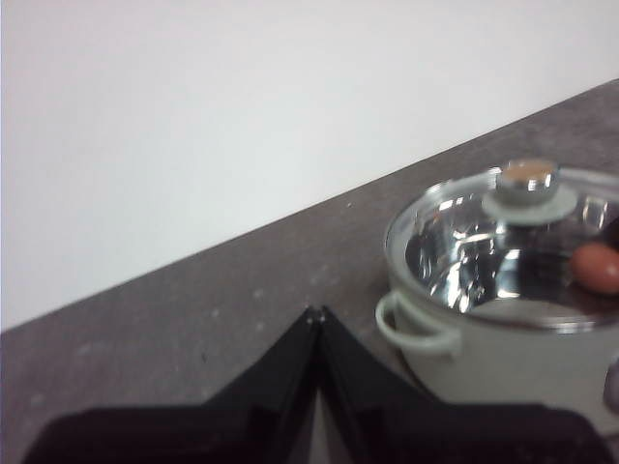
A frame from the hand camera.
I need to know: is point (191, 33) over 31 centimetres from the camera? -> Yes.
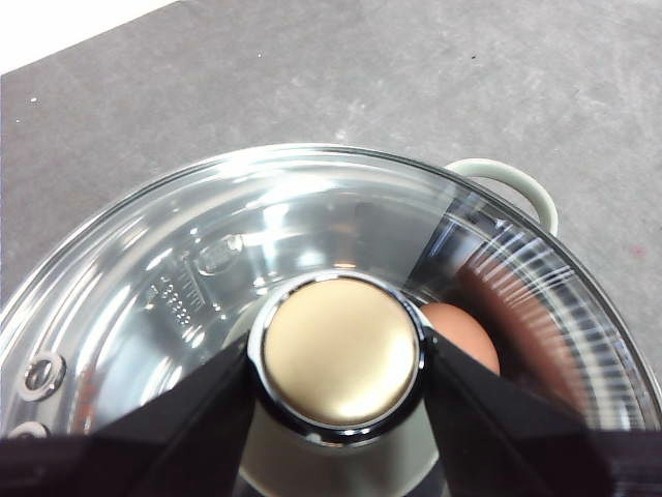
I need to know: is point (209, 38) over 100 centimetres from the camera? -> No.
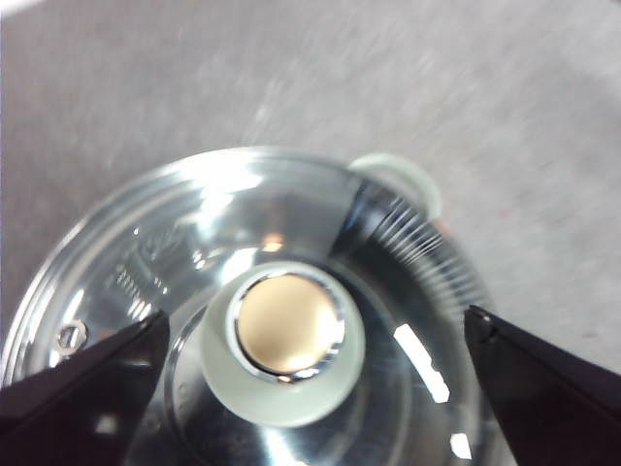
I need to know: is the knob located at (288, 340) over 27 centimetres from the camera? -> No.
